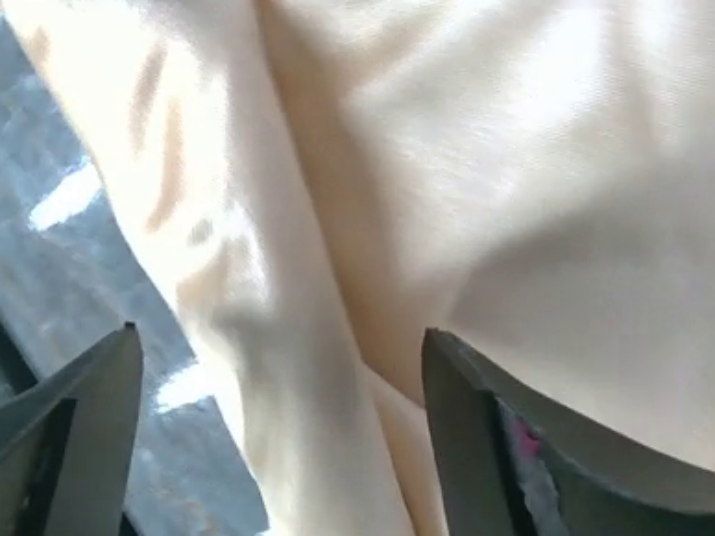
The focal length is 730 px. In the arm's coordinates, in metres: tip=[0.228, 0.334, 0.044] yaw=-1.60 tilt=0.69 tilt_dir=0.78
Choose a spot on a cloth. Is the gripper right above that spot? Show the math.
Cloth: pixel (508, 74)
Where the gripper would land: (287, 342)
Error right in the image ≈ 0.032 m
Error up in the image ≈ 0.053 m
Image right, in the arm's axes = (cos(yaw), sin(yaw)) = (cos(-1.60), sin(-1.60)) = (-0.029, -1.000)
Image up, in the arm's axes = (-sin(yaw), cos(yaw)) = (1.000, -0.029)
Move = error right × image right + error up × image up = 0.032 × (-0.029, -1.000) + 0.053 × (1.000, -0.029) = (0.052, -0.034) m
Goal = tip + move = (0.228, 0.334) + (0.052, -0.034) = (0.280, 0.300) m
Length of the move = √(0.052² + (-0.034)²) = 0.062 m
Lined up (within 0.02 m)? 0.062 ≥ 0.02, so no
